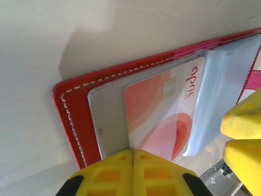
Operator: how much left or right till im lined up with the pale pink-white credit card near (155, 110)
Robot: 1.2 centimetres right
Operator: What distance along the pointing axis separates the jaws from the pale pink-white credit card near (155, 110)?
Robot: approximately 0.6 centimetres
